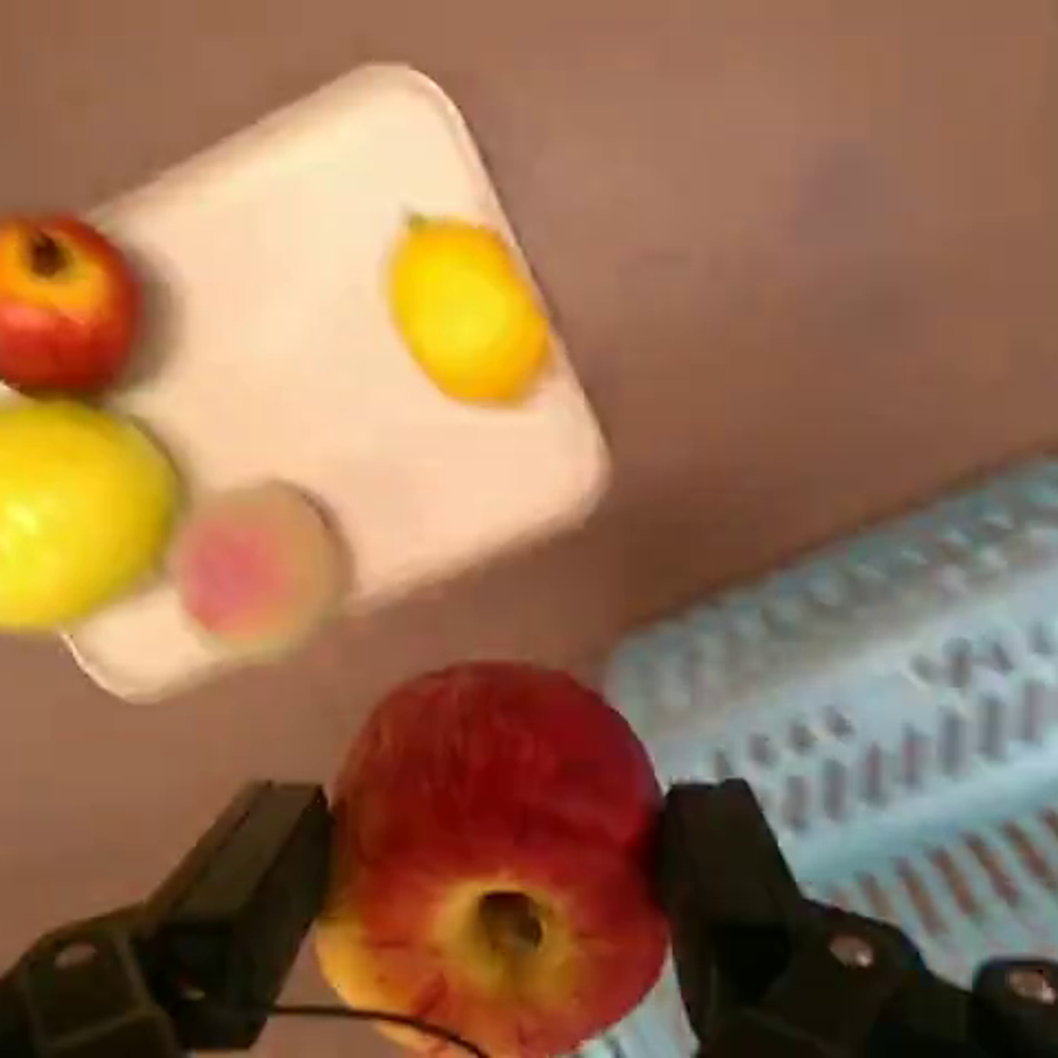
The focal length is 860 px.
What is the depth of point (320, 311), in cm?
40.7
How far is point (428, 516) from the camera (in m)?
0.43
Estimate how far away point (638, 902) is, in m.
0.13
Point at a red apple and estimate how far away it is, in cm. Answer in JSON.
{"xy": [492, 836], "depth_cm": 12.3}
